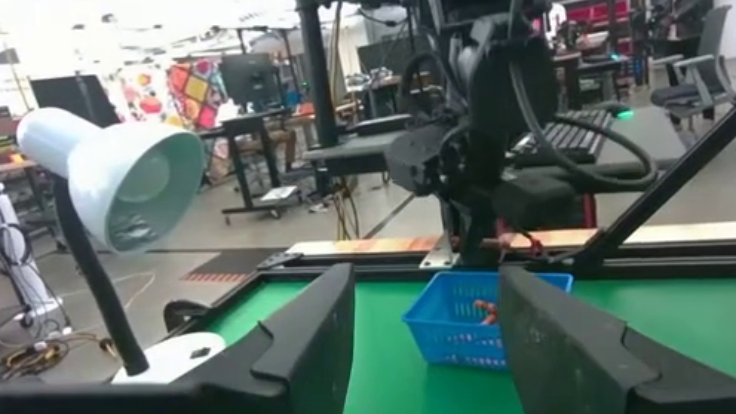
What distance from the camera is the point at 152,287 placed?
11.577 ft

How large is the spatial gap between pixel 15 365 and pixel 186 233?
6.998 ft

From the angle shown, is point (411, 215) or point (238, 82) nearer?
point (411, 215)

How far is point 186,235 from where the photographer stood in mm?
4666

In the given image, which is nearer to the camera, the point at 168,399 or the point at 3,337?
the point at 168,399

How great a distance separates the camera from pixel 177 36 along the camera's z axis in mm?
5036

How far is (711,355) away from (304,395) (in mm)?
485

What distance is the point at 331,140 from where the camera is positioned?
1179mm

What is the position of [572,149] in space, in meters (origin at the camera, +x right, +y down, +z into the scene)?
(0.392, -0.111, 0.907)

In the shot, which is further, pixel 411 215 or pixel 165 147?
pixel 411 215

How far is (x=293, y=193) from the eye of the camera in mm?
4603

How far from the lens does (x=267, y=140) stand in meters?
4.655

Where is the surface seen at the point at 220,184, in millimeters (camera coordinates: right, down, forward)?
(-1818, -276, 6006)

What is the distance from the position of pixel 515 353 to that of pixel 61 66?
19.510 feet

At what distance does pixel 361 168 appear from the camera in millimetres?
1102

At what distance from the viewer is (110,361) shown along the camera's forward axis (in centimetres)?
257.6

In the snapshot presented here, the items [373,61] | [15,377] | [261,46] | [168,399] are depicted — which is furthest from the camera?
[261,46]

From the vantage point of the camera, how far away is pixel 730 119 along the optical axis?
0.485m

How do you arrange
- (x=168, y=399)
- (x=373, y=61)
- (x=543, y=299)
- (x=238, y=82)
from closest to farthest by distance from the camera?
(x=168, y=399) < (x=543, y=299) < (x=238, y=82) < (x=373, y=61)

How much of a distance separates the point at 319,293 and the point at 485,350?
1.318 ft

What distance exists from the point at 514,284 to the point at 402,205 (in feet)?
12.754

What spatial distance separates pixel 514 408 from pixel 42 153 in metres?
0.478

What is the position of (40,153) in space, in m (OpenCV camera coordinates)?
(-0.298, -0.049, 0.445)
